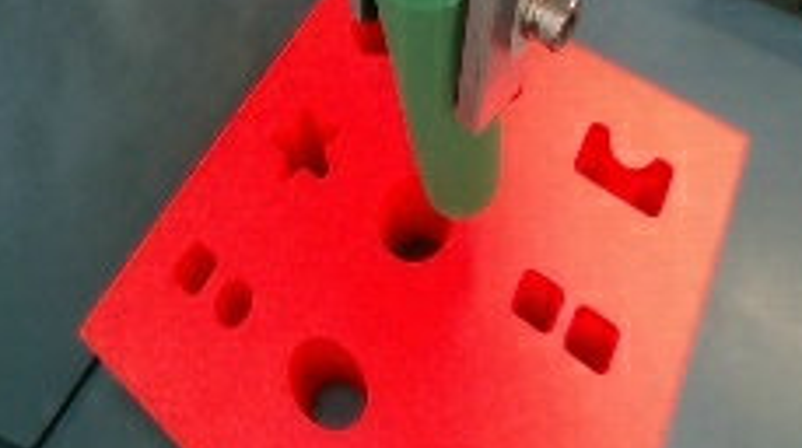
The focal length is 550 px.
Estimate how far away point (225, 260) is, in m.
0.258
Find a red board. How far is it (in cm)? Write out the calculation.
Position in the image: (530, 358)
Edge pixels: (148, 235), (677, 387)
Apparent size = √((677 - 148)² + (387 - 235)²) = 550 px
True size ≈ 24.2 cm
Depth = focal length · true size / apparent size = 550 · 24.2 / 550 = 24.2 cm
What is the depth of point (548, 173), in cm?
26.4
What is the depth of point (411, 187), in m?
0.273
